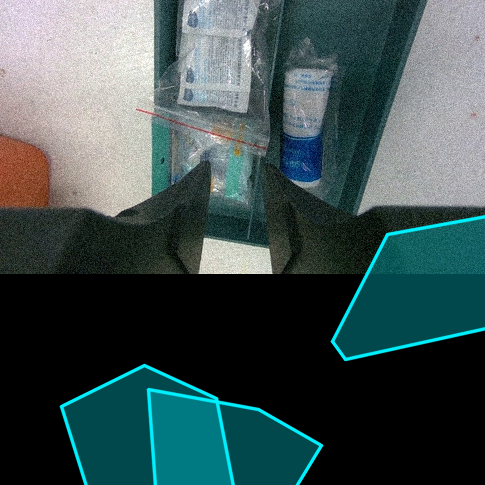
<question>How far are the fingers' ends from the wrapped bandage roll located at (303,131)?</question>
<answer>5.1 centimeters from the fingertips.</answer>
